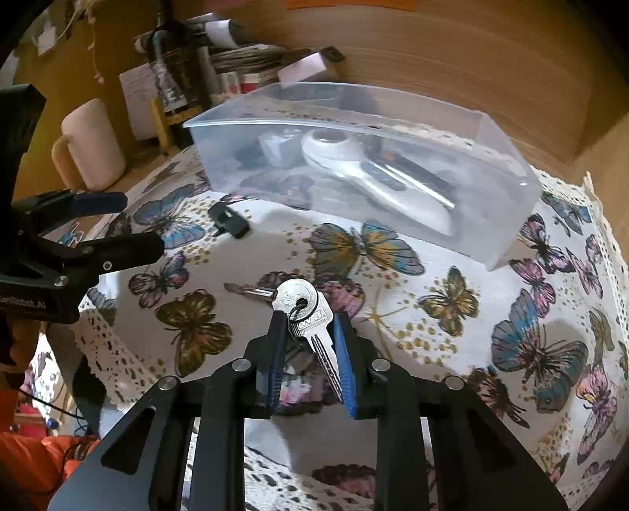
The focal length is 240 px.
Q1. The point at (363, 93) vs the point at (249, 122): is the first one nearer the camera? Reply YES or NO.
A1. NO

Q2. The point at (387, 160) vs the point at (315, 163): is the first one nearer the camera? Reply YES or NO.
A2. YES

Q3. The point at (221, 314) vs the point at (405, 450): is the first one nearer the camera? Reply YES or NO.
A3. NO

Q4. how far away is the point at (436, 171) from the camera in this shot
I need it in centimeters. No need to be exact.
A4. 12 cm

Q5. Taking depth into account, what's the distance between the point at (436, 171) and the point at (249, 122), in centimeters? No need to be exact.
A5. 12 cm

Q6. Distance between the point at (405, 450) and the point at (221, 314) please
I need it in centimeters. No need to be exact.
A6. 12 cm

